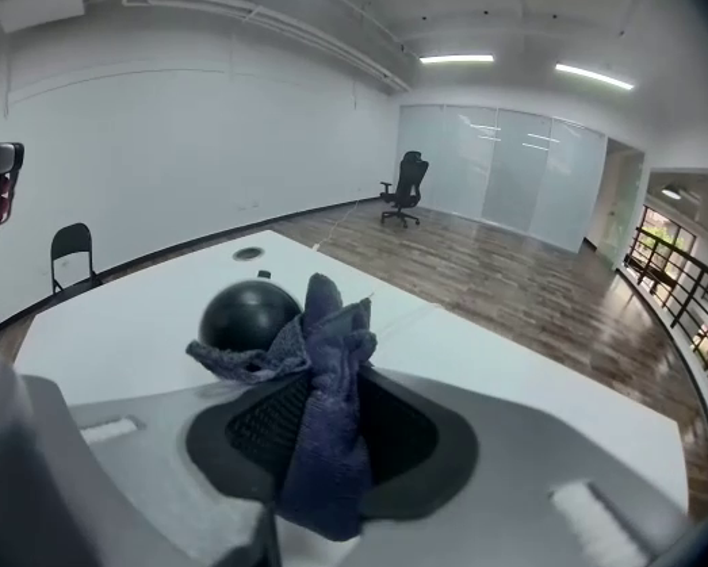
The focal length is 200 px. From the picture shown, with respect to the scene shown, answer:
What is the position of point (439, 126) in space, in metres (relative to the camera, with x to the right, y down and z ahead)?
(1.704, -2.967, 3.196)

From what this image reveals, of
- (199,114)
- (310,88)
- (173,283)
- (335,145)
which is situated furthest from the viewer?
(335,145)

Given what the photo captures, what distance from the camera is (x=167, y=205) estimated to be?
159.2cm

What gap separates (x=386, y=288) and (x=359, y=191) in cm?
396.3

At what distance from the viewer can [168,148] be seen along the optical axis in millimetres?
1333

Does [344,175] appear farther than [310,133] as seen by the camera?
Yes

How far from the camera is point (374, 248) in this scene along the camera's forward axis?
2187mm

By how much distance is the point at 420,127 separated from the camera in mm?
3404

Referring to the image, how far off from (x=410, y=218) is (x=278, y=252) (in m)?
3.04

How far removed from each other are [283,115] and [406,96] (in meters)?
2.81

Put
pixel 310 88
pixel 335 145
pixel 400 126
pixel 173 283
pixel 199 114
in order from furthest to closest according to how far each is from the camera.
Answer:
pixel 400 126
pixel 335 145
pixel 310 88
pixel 199 114
pixel 173 283

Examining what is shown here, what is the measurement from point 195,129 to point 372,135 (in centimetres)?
310.4

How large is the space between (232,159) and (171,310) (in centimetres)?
254.7

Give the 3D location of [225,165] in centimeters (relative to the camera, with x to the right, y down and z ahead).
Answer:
(-148.7, -137.2, 189.9)

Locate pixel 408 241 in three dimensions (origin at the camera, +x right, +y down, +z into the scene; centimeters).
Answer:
(65.7, -50.0, 241.9)

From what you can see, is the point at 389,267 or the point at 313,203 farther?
the point at 313,203

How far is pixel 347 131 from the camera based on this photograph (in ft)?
9.73

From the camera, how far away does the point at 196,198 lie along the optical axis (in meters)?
1.82

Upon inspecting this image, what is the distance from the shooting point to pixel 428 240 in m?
2.50

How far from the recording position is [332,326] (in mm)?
96

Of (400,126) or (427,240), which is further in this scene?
(400,126)

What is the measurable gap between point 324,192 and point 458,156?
8.622ft

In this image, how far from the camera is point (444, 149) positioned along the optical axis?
131.91 inches
